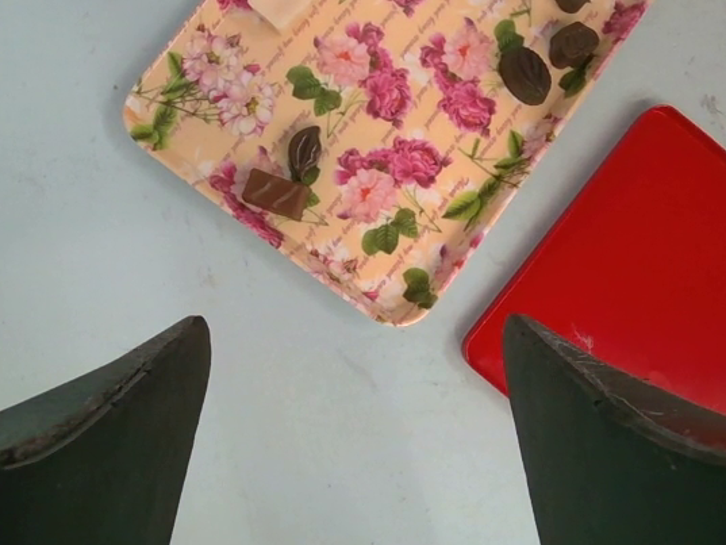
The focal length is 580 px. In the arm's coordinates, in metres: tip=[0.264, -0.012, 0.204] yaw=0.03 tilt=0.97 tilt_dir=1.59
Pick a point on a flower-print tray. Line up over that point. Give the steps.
Flower-print tray: at (377, 70)
Going straight down, the gripper lands at: (351, 315)
Gap right in the image ≈ 0.015 m
Gap up in the image ≈ 0.147 m
Image right, in the arm's axes = (cos(yaw), sin(yaw)) = (cos(0.03), sin(0.03)) = (1.000, 0.030)
Image up, in the arm's axes = (-sin(yaw), cos(yaw)) = (-0.030, 1.000)
Move = gap right · image right + gap up · image up = 0.015 · (1.000, 0.030) + 0.147 · (-0.030, 1.000) = (0.011, 0.147) m
Goal = tip + move = (0.264, -0.012) + (0.011, 0.147) = (0.275, 0.135) m
Length of the move = √(0.011² + 0.147²) = 0.147 m
Already lined up (within 0.02 m)? 0.147 ≥ 0.02, so no
